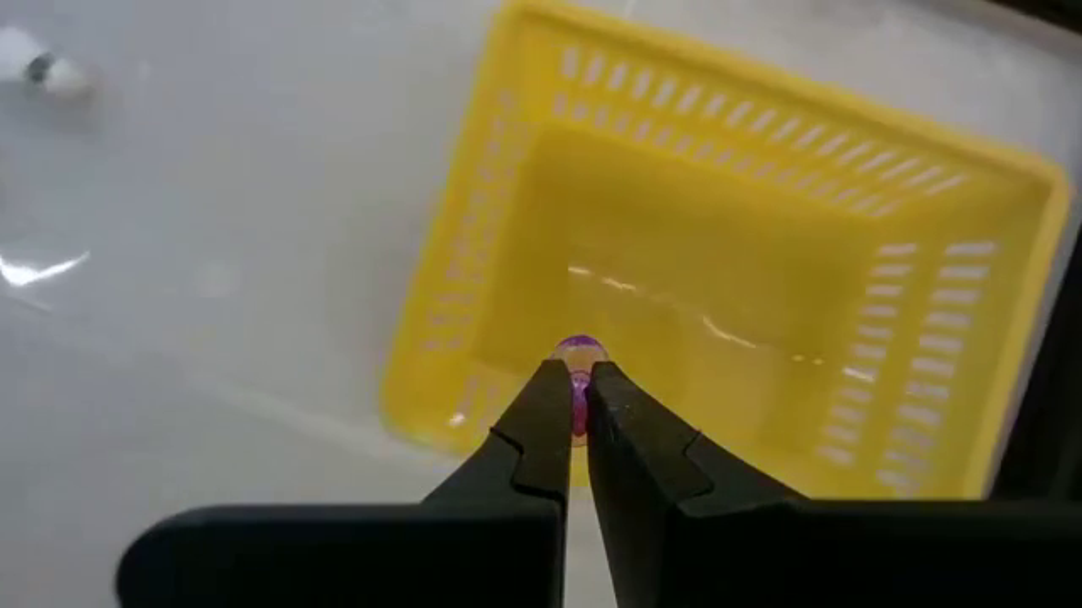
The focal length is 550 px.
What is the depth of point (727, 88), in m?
0.14
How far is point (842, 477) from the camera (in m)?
0.17
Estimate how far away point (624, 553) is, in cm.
8.0
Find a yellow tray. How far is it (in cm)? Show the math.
Pixel: (743, 102)
Endpoints: (438, 206), (1017, 375)
Span in pixels = √((1017 - 438)² + (375 - 206)²) = 603 px
Real span ≈ 15.5 cm
Distance = focal length · real span / span in pixels = 550 · 15.5 / 603 = 14.1 cm
